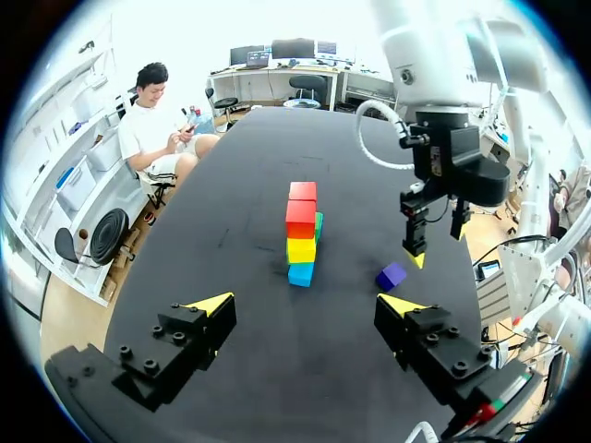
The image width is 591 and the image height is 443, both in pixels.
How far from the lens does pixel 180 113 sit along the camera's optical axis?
106.1 cm

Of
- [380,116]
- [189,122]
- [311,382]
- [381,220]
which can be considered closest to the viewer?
[311,382]

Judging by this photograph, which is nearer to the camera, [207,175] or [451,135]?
[451,135]

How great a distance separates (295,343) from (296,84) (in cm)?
179.7

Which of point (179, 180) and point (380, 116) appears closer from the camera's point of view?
point (179, 180)

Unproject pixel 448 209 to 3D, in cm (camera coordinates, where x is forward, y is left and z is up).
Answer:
(38.3, -35.3, 3.9)

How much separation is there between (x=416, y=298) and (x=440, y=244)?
0.140 metres

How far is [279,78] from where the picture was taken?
2348 millimetres

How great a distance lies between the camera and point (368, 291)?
0.891 ft

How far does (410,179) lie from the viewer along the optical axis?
440 mm

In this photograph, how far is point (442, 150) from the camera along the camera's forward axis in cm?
13.7

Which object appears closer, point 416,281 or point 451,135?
point 451,135

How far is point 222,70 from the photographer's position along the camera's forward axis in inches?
75.66

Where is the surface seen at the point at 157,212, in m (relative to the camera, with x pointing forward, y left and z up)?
(1.236, 1.183, 0.106)

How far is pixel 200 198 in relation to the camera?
374 mm

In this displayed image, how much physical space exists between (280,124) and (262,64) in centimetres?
219.2

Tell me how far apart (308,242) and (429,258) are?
0.249 meters

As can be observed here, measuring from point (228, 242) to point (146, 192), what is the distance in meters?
1.239

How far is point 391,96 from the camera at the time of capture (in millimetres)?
2192

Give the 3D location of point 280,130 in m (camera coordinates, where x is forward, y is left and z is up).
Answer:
(0.560, 0.077, 0.302)

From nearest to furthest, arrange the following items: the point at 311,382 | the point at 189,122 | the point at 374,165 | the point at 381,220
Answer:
the point at 311,382
the point at 381,220
the point at 374,165
the point at 189,122

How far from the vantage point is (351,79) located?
85.42 inches

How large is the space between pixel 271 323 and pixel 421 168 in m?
0.270
